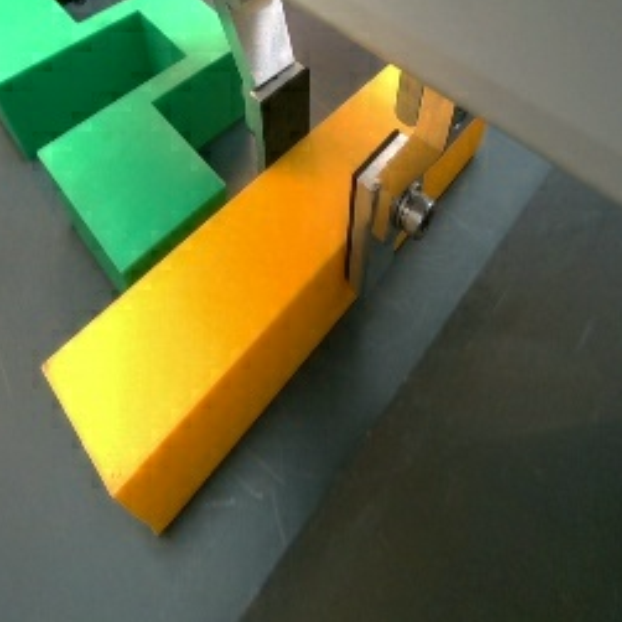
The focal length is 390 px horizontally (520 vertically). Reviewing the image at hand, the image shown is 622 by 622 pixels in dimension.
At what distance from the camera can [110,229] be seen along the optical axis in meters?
0.132

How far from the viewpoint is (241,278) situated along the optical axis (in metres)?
0.113

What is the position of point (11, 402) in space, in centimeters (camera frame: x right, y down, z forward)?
(-10.8, 2.5, 13.6)

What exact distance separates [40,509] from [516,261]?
0.594ft

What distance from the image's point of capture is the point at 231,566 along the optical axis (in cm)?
12.0

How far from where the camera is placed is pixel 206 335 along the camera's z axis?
10.5 centimetres

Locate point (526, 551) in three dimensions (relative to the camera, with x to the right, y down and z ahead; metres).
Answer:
(0.043, 0.036, 0.078)

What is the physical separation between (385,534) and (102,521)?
0.090m

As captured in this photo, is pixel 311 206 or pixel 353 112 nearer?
pixel 311 206

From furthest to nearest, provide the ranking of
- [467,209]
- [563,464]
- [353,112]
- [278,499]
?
[467,209] > [353,112] > [278,499] > [563,464]

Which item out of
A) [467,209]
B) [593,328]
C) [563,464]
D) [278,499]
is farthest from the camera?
[467,209]

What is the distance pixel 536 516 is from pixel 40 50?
227 millimetres

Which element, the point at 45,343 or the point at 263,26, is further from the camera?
the point at 45,343

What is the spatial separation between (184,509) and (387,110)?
0.426 feet

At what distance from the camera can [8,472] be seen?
12.6cm

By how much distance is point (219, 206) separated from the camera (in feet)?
0.480

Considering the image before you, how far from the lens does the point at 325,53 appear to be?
236 mm

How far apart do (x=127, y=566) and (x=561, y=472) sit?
121 mm

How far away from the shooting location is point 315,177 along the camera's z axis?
133 millimetres

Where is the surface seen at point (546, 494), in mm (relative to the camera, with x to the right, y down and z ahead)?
(50, 30, 83)

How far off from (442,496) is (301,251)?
0.211 ft

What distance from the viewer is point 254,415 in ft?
0.426
